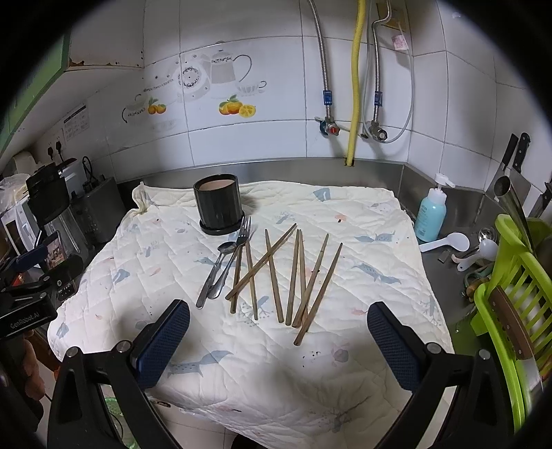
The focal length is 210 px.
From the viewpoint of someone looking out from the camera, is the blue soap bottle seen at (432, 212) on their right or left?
Right
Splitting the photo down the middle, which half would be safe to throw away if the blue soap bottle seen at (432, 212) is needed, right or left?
Left
